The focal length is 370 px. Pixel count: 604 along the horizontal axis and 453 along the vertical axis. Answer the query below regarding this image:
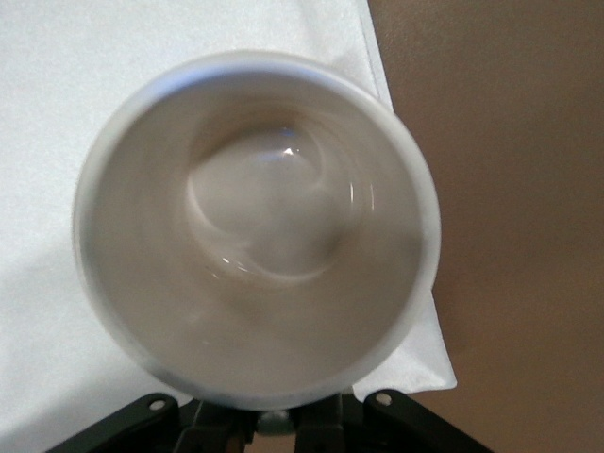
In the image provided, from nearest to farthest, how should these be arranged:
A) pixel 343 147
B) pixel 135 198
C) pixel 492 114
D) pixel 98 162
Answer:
pixel 98 162
pixel 135 198
pixel 343 147
pixel 492 114

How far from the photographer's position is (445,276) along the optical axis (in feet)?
0.64

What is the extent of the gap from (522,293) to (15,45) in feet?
0.91

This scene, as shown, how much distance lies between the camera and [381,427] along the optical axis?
10.3 cm

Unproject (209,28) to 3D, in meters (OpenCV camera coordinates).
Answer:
(-0.043, -0.089, 0.162)

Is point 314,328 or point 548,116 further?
point 548,116

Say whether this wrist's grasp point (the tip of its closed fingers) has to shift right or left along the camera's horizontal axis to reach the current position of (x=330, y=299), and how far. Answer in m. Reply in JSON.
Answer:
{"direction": "right", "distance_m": 0.022}

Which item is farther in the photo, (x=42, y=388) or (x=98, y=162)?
(x=42, y=388)

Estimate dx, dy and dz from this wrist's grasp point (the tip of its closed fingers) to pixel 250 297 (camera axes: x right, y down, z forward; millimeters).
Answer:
(-14, -28, 4)

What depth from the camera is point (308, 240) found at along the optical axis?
17.3cm

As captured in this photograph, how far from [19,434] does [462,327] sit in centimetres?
24.8

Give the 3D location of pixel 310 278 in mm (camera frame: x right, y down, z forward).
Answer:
(3, 24, 175)

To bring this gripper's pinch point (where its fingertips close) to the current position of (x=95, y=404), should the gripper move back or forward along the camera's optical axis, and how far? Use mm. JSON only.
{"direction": "forward", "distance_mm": 30}

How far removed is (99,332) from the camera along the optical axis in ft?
0.61

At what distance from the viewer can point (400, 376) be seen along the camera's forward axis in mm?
190

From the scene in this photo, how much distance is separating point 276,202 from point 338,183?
0.03 meters

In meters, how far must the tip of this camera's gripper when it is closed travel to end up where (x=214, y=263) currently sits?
0.05

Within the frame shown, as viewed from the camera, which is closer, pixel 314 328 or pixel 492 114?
pixel 314 328

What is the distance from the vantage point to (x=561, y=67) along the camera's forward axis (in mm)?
177

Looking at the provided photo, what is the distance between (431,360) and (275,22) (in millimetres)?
180

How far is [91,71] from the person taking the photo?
164mm

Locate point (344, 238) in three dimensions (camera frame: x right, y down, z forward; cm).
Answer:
(1.9, 0.5, 17.1)

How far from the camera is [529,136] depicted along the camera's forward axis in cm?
18.3

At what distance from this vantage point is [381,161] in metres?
0.13

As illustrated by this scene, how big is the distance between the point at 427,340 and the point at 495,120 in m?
0.12

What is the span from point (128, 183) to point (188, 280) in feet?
0.16

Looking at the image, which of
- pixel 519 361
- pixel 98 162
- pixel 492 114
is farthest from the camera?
pixel 519 361
